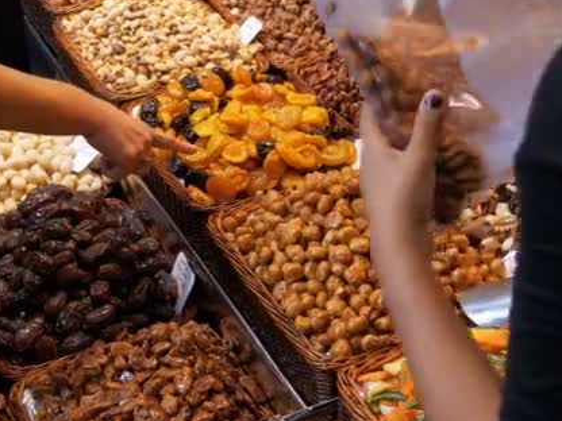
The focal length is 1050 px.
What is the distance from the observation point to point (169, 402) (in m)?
2.23

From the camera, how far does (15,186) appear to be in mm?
3189

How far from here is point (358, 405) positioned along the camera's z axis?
2124 mm

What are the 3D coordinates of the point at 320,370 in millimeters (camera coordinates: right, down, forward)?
(86, 346, 2263)

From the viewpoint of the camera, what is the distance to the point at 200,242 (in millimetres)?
2853

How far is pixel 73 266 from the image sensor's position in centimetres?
262

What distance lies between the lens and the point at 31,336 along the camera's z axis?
99.4 inches

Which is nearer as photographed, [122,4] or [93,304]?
[93,304]

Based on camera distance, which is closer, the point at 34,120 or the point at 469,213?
the point at 34,120

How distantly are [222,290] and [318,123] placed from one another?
2.28 ft

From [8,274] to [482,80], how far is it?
1.68 meters

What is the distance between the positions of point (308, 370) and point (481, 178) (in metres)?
0.97

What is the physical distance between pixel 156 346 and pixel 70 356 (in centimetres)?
22

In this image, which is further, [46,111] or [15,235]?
[15,235]

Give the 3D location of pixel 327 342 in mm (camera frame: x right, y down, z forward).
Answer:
(104, 294, 2335)

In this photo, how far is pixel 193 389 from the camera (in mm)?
2275

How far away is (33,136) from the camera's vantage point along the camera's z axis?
3.42 metres

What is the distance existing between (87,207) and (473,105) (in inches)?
64.9

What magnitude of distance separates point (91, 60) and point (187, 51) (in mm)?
345

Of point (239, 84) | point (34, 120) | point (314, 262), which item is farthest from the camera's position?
point (239, 84)

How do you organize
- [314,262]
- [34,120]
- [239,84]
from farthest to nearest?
[239,84]
[314,262]
[34,120]

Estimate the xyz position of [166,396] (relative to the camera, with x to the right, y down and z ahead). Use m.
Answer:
(-0.25, 0.40, 2.25)

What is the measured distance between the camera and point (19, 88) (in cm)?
208
